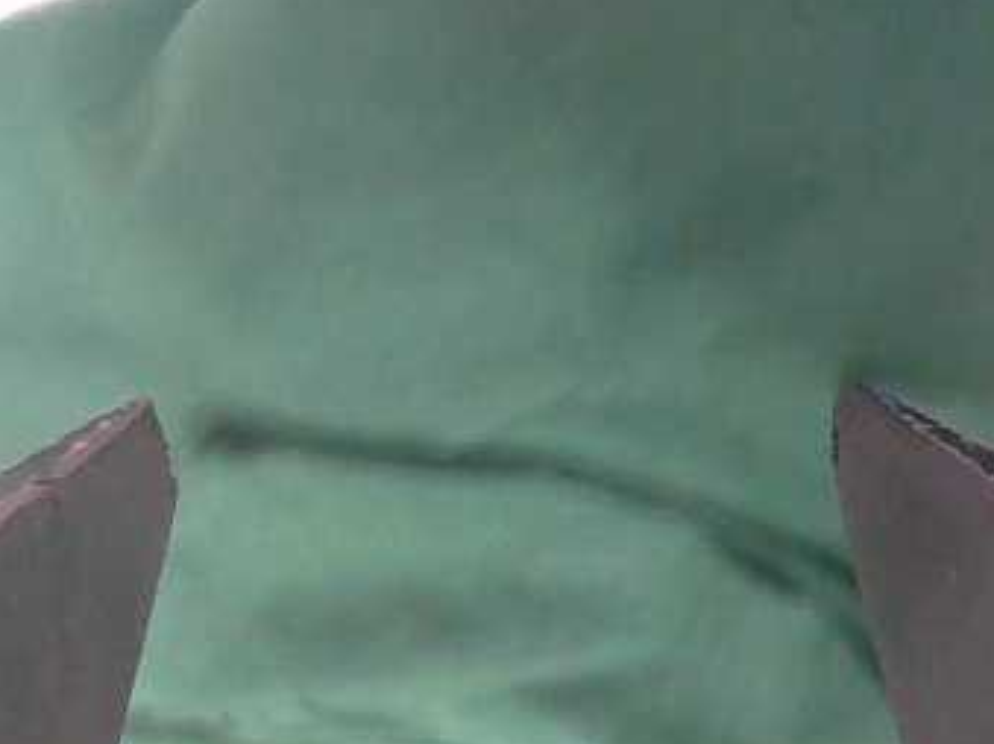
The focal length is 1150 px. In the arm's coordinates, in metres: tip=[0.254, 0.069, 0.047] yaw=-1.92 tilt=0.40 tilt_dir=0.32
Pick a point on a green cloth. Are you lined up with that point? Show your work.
Green cloth: pixel (892, 10)
Spot straight below the gripper: (542, 296)
Error right in the picture ~ 0.043 m
Error up in the picture ~ 0.046 m
Picture right, in the arm's axes = (cos(yaw), sin(yaw)) = (cos(-1.92), sin(-1.92)) = (-0.342, -0.940)
Picture up, in the arm's axes = (-sin(yaw), cos(yaw)) = (0.940, -0.342)
Move = error right * picture right + error up * picture up = 0.043 * (-0.342, -0.940) + 0.046 * (0.940, -0.342) = (0.029, -0.056) m
New position = tip + move = (0.254, 0.069) + (0.029, -0.056) = (0.283, 0.013) m
Distance to move = sqrt(0.029**2 + (-0.056)**2) = 0.063 m
Lined up (within 0.02 m)? 0.063 >= 0.02, so no
